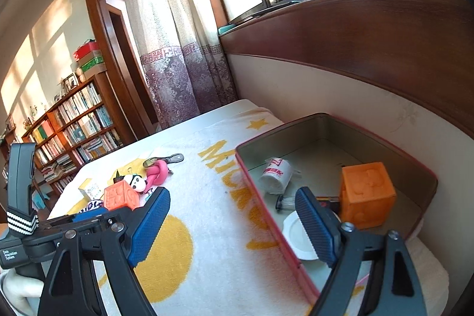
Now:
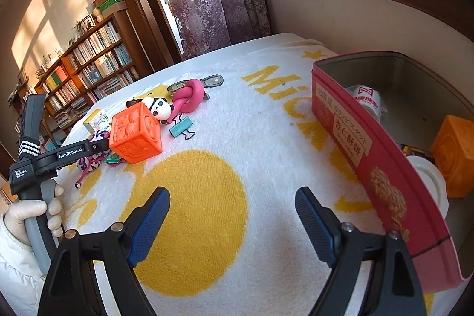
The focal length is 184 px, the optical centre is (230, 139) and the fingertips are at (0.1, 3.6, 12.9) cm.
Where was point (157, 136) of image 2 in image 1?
[137, 203]
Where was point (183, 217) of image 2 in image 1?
[155, 256]
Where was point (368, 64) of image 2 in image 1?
[289, 132]
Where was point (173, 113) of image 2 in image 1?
[147, 186]
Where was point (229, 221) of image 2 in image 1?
[182, 257]
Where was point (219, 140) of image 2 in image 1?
[178, 207]
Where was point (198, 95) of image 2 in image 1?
[164, 173]
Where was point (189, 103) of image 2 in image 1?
[158, 178]
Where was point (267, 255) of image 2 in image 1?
[203, 275]
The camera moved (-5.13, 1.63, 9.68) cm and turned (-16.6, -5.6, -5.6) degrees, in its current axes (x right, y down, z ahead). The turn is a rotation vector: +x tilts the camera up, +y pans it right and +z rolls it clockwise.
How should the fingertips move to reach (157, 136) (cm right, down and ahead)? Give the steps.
Same point in image 1: (137, 203)
Lens distortion: too large to triangulate
Estimated depth ~ 22.8 cm
Right of the camera ~ -9.6 cm
Down from the camera ~ -0.4 cm
Offset = (right, down, depth) - fingertips = (-9.6, -0.4, 22.8) - (0.1, 3.6, 12.9) = (-9.7, -4.0, 9.9) cm
Between the fingers? no
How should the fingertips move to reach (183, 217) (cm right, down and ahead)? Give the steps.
Same point in image 1: (155, 256)
Lens distortion: too large to triangulate
Estimated depth ~ 15.1 cm
Right of the camera ~ -4.3 cm
Down from the camera ~ 7.0 cm
Offset = (right, down, depth) - fingertips = (-4.3, 7.0, 15.1) - (0.1, 3.6, 12.9) = (-4.4, 3.4, 2.2) cm
Between the fingers? no
